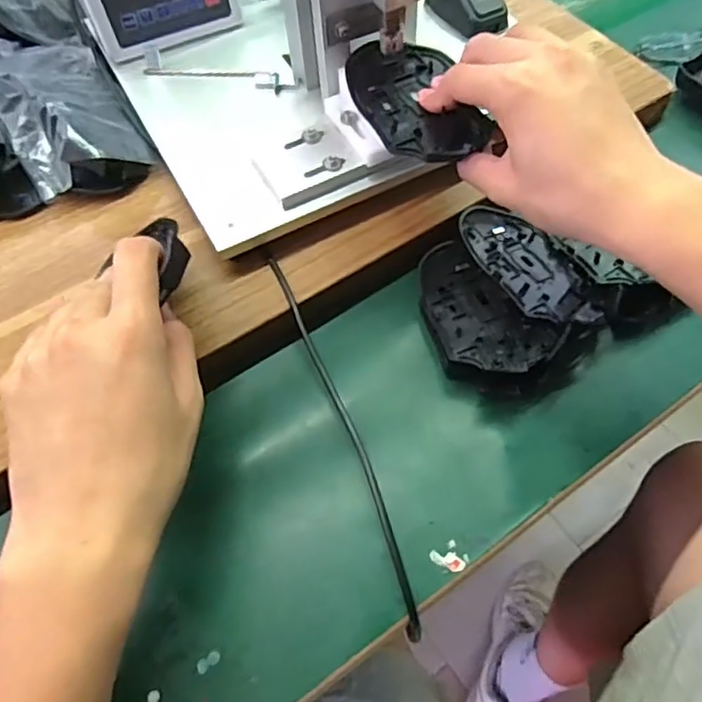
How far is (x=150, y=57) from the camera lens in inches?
17.88

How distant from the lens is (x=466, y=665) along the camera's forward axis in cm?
95.8

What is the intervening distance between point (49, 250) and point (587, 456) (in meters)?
0.368

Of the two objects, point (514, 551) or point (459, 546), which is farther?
point (514, 551)

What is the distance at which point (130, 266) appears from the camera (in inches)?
11.11

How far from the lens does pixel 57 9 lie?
46.9 cm

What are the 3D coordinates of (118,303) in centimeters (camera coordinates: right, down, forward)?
(-10.2, -2.2, 27.5)

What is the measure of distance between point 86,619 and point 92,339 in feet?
0.361

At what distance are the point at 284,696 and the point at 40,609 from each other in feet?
0.417

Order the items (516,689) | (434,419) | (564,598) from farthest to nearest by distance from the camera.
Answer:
(516,689)
(564,598)
(434,419)

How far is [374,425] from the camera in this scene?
1.211 feet

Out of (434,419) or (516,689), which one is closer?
(434,419)

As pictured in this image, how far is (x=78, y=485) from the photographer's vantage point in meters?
0.255

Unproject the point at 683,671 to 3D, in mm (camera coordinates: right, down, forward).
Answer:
(269, 257, 476)

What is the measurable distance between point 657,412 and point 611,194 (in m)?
0.154

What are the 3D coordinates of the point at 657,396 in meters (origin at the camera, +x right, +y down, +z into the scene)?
(0.192, 0.028, 0.365)

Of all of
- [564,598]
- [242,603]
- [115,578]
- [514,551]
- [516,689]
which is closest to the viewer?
[115,578]

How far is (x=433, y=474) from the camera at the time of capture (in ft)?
1.152

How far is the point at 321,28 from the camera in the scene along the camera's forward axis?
0.370 meters

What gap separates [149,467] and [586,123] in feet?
0.841

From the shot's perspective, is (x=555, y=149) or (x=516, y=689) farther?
(x=516, y=689)

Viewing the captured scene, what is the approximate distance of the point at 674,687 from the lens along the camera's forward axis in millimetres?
477
